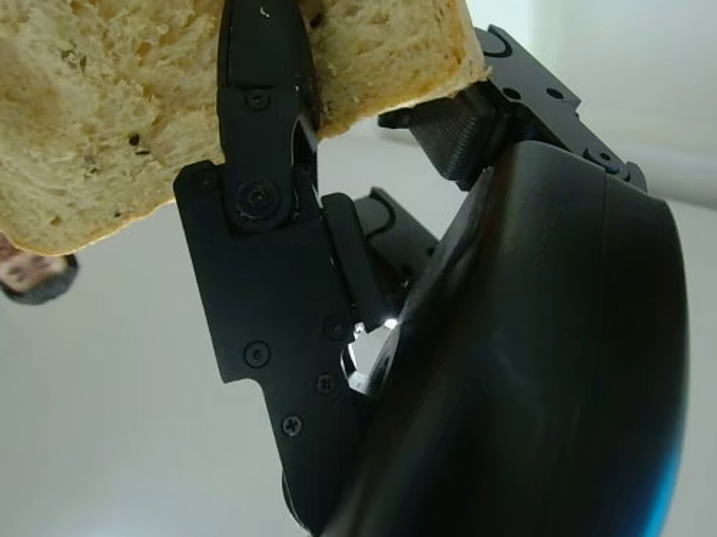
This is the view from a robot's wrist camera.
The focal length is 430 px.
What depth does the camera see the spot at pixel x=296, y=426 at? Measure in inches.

About 3.0 inches

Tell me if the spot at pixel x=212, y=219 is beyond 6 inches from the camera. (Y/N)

N

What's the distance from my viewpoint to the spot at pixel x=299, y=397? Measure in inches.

About 3.0 inches

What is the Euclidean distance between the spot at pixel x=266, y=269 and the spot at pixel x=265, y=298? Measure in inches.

About 0.2 inches

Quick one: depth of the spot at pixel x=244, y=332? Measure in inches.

About 3.0 inches

